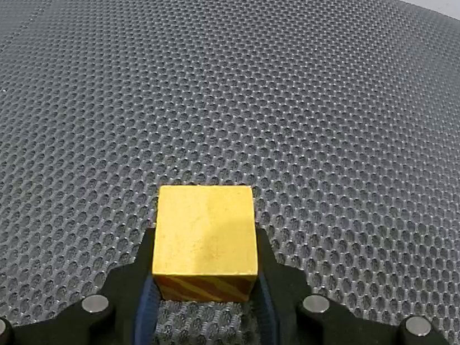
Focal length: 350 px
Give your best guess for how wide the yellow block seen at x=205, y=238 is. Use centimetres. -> 3.1 cm.
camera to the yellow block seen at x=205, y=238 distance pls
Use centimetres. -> 10.2 cm.
